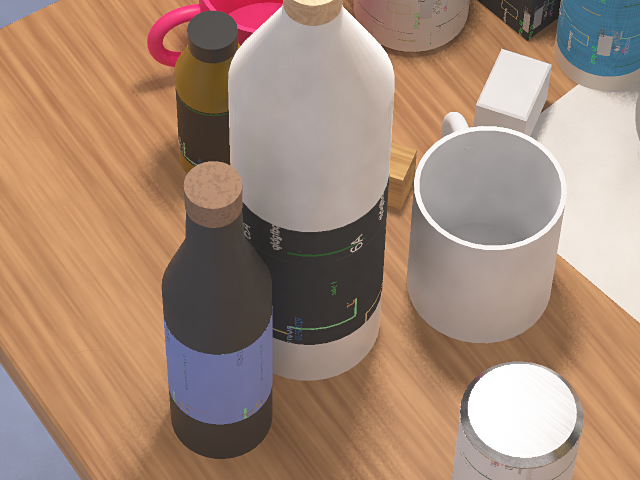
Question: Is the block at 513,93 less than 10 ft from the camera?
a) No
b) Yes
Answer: b) Yes

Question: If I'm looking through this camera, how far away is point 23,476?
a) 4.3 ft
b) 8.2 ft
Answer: b) 8.2 ft

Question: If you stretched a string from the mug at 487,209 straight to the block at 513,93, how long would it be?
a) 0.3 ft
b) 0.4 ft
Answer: a) 0.3 ft

